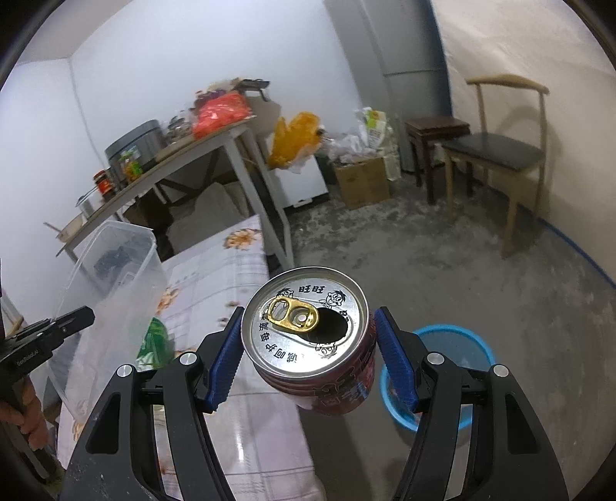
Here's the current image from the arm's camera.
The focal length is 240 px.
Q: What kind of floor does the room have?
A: The room has a bare grey floor that looks like concrete.
Q: If I'm looking through this camera, how far away is the blue waste basket at (474, 347)? Reply in plain English.
A: From the viewpoint of this photo, the blue waste basket at (474, 347) is 415 millimetres away.
Q: Along the viewing direction, how far away is the red drink can at (308, 339)? Reply in plain English.
A: The distance from the camera to the red drink can at (308, 339) is 91 millimetres.
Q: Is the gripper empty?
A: No, the gripper is holding an opened drink can.
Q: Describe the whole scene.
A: A black gripper with blue pads holds an opened can in front of a long table covered with a flowered cloth. A clear plastic bin stands on the left, and behind it is a raised shelf with pots, jars and a red bag. On the right are a wooden chair, a small stool and a blue-rimmed container on the floor.
Q: What's the depth to the spot at pixel (252, 451)? Reply in plain English.
A: The spot at pixel (252, 451) is at a depth of 154 millimetres.
